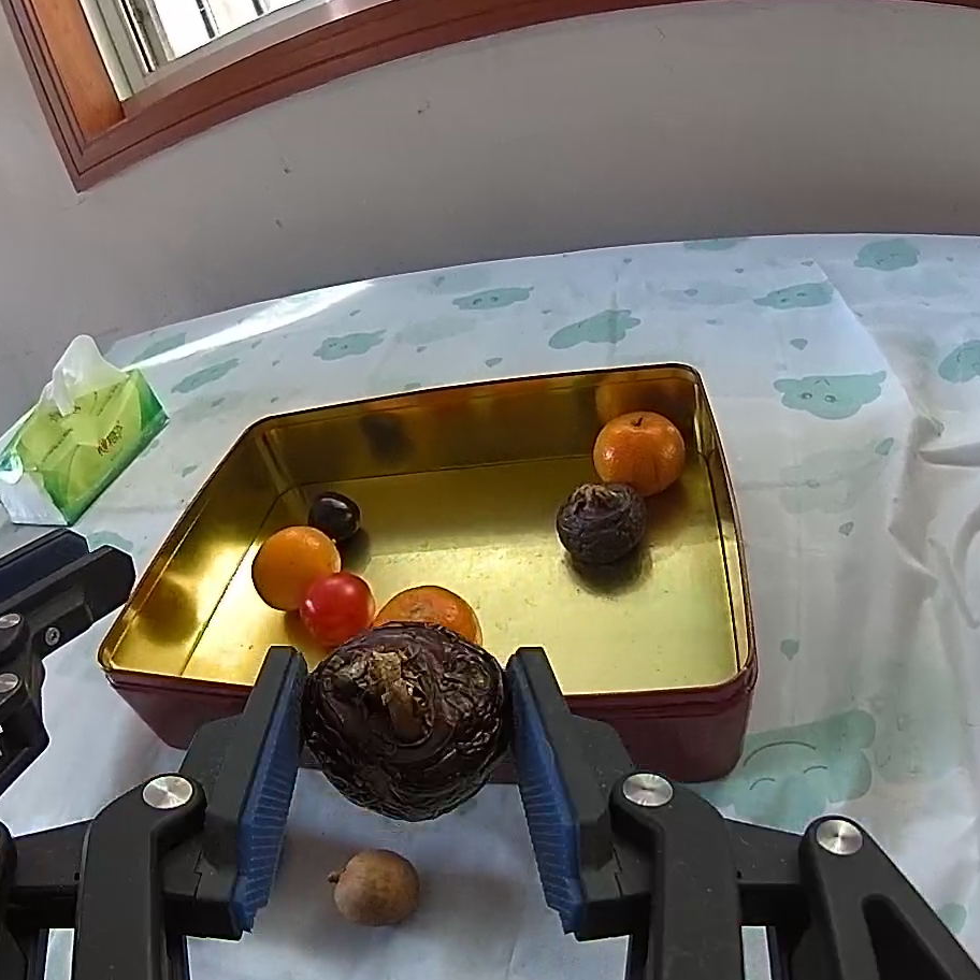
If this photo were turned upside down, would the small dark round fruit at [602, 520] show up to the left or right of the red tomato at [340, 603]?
left
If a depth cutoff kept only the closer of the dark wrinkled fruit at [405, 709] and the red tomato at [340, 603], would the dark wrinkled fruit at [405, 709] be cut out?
no
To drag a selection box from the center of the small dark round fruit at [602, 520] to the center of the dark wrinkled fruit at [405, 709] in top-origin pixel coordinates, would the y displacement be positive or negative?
positive
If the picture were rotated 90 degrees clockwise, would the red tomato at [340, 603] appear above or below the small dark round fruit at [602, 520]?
above
